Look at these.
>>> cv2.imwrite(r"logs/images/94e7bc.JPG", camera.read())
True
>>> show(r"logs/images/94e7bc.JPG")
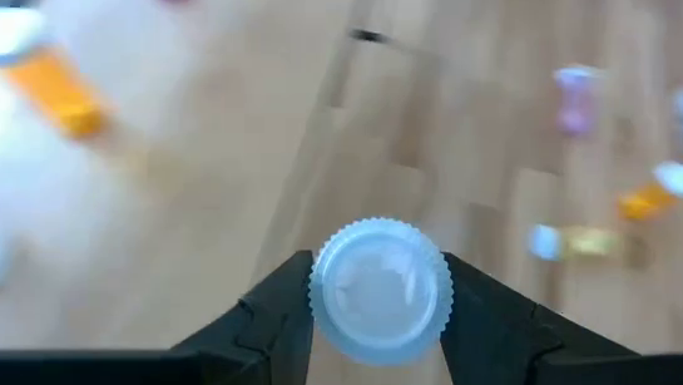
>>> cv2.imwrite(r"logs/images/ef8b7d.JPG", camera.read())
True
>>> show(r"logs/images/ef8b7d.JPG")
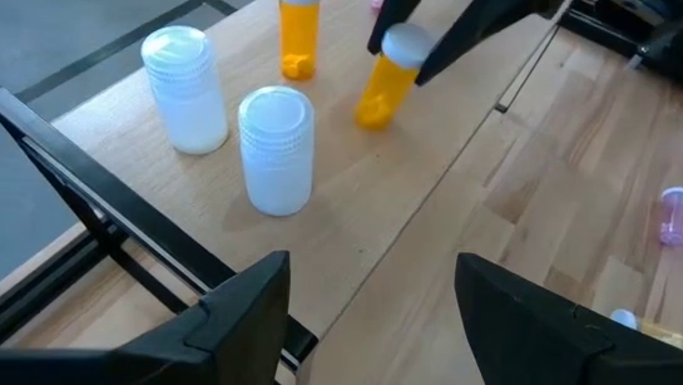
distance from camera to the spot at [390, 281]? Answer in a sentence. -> The estimated depth of the spot at [390, 281] from the camera is 358 mm.
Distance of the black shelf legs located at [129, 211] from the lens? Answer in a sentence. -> The camera is separated from the black shelf legs located at [129, 211] by 170 mm.
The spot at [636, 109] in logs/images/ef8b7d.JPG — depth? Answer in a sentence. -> The range from the camera to the spot at [636, 109] in logs/images/ef8b7d.JPG is 523 mm.
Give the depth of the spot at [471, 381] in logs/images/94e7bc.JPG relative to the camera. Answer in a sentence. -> The scene depth at the spot at [471, 381] in logs/images/94e7bc.JPG is 80 mm.
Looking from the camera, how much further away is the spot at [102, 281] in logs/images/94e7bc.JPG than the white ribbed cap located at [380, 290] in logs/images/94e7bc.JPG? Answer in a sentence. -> Along the optical axis, the spot at [102, 281] in logs/images/94e7bc.JPG is offset behind the white ribbed cap located at [380, 290] in logs/images/94e7bc.JPG by 97 mm.
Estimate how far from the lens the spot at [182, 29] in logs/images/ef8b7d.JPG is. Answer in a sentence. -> Judging by eye, the spot at [182, 29] in logs/images/ef8b7d.JPG is 192 mm from the camera.
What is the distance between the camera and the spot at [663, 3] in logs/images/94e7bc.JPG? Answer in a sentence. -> The camera is separated from the spot at [663, 3] in logs/images/94e7bc.JPG by 478 mm.
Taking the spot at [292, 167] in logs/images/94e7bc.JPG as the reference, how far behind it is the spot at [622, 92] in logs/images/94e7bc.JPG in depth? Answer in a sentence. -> Measured from the camera, the spot at [622, 92] in logs/images/94e7bc.JPG sits behind the spot at [292, 167] in logs/images/94e7bc.JPG by 212 mm.
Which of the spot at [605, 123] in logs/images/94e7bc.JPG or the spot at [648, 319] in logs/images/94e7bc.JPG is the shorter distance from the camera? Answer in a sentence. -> When the spot at [605, 123] in logs/images/94e7bc.JPG and the spot at [648, 319] in logs/images/94e7bc.JPG are compared by distance to the camera, the closer is the spot at [648, 319] in logs/images/94e7bc.JPG.
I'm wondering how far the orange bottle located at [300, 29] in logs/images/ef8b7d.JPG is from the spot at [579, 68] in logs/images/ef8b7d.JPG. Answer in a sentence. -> The estimated distance from the orange bottle located at [300, 29] in logs/images/ef8b7d.JPG to the spot at [579, 68] in logs/images/ef8b7d.JPG is 485 mm.
